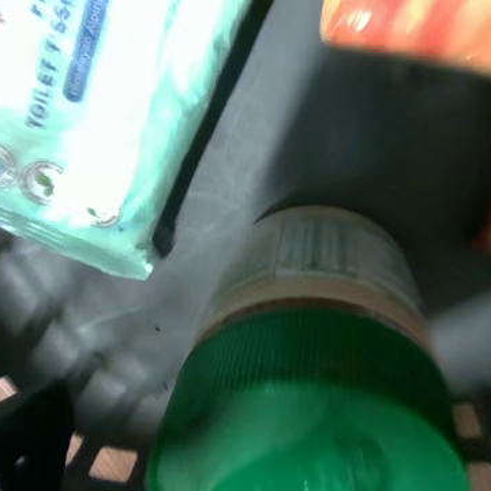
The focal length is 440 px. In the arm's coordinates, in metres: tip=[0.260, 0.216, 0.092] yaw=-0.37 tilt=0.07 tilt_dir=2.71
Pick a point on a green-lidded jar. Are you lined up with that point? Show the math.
Green-lidded jar: pixel (310, 408)
Going straight down, the gripper lands at: (291, 255)
Error right in the picture ≈ 0.008 m
Error up in the picture ≈ 0.014 m (as if seen from straight overhead; perspective puts the point's pixel below the landing spot)
Picture right, in the arm's axes = (cos(yaw), sin(yaw)) = (cos(-0.37), sin(-0.37)) = (0.932, -0.362)
Picture up, in the arm's axes = (-sin(yaw), cos(yaw)) = (0.362, 0.932)
Move = error right × picture right + error up × picture up = 0.008 × (0.932, -0.362) + 0.014 × (0.362, 0.932) = (0.013, 0.010) m
Goal = tip + move = (0.260, 0.216) + (0.013, 0.010) = (0.273, 0.226) m
Distance to move = √(0.013² + 0.010²) = 0.016 m
Lined up (within 0.02 m)? 0.016 < 0.02, so yes
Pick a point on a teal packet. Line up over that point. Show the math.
Teal packet: pixel (77, 79)
Going straight down, the gripper lands at: (291, 255)
Error right in the picture ≈ -0.055 m
Error up in the picture ≈ 0.060 m
Picture right, in the arm's axes = (cos(yaw), sin(yaw)) = (cos(-0.37), sin(-0.37)) = (0.932, -0.362)
Picture up, in the arm's axes = (-sin(yaw), cos(yaw)) = (0.362, 0.932)
Move = error right × picture right + error up × picture up = -0.055 × (0.932, -0.362) + 0.060 × (0.362, 0.932) = (-0.030, 0.076) m
Goal = tip + move = (0.260, 0.216) + (-0.030, 0.076) = (0.230, 0.292) m
Distance to move = √((-0.030)² + 0.076²) = 0.082 m
Lined up before moving (within 0.02 m)? 0.082 ≥ 0.02, so no
